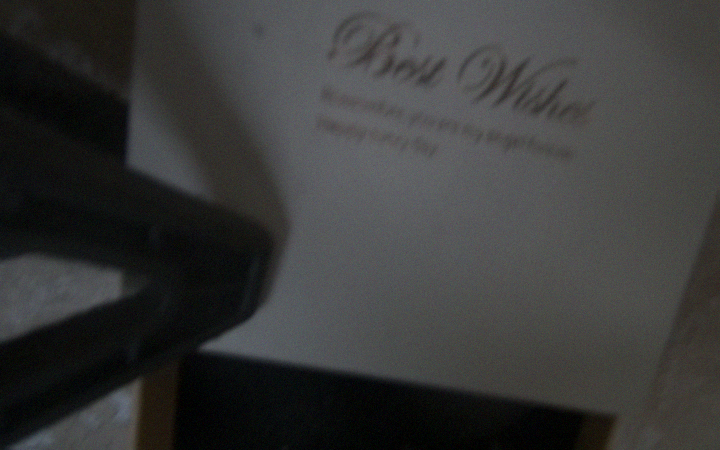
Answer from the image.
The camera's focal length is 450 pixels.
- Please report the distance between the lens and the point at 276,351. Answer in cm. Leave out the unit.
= 7.9
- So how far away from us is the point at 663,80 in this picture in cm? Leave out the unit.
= 6.2
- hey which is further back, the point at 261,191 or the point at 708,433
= point at 708,433
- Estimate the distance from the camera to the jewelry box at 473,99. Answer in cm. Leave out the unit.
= 6.6
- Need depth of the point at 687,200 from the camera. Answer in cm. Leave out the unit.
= 6.5
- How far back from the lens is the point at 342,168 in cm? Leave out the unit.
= 7.1
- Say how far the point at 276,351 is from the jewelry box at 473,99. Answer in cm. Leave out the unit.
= 5.0
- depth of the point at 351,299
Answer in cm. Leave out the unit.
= 7.6
